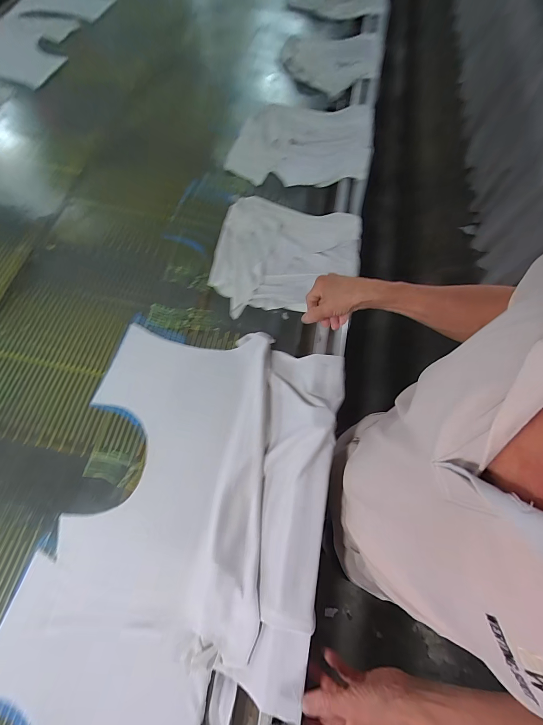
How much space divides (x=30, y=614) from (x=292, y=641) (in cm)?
35.8

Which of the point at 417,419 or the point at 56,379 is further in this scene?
the point at 56,379

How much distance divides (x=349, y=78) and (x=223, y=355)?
3.625 feet

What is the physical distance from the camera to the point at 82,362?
53.7 centimetres

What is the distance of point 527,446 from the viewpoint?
0.178 metres

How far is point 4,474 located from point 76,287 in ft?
1.139

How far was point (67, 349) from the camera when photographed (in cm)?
54.2

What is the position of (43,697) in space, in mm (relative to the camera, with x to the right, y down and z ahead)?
(-293, 430, 355)

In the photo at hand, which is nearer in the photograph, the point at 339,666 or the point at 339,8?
the point at 339,666

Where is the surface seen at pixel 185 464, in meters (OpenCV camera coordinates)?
(-0.146, 0.171, 0.487)

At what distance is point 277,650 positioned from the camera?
14.88 inches

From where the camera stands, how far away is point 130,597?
15.63 inches

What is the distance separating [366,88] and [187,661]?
144.7cm

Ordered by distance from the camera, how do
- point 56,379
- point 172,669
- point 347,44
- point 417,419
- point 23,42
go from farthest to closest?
point 347,44
point 23,42
point 56,379
point 172,669
point 417,419

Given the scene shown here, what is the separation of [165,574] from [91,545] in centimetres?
11.9

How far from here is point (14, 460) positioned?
0.467m

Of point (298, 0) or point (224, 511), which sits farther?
point (298, 0)

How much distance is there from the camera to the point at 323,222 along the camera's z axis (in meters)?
0.670

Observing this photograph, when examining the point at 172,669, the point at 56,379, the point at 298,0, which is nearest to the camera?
the point at 172,669

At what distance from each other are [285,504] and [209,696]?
10.33 inches

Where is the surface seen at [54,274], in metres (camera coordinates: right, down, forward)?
(-0.427, -0.172, 0.570)

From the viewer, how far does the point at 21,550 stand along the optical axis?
16.50 inches

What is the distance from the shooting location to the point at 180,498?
18.26 inches
